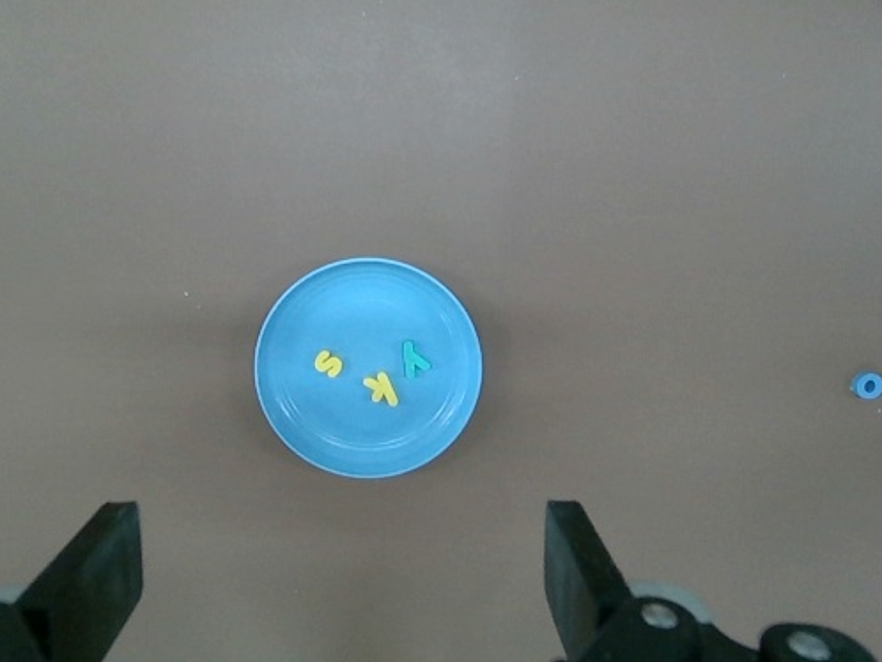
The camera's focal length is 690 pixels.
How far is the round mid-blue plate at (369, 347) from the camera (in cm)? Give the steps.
Physical size ≈ 19.6 cm
Opposite edges: (255, 368), (480, 368)
Size in the image = 480 − 255 = 225 px
Distance from the camera = focal length × physical size ÷ size in the image = 690 × 19.6 ÷ 225 = 60.1 cm
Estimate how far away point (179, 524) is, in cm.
63.8
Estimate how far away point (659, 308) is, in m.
0.619
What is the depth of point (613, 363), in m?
0.624
